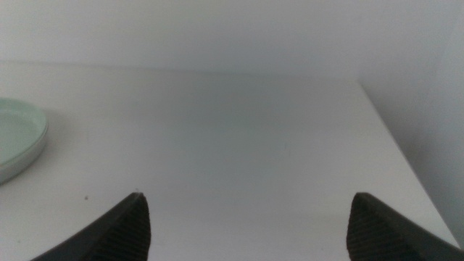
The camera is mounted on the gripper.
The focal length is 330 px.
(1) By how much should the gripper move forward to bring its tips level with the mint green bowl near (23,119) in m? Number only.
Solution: 0.32
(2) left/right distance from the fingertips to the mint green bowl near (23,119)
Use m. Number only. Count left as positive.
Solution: 0.29
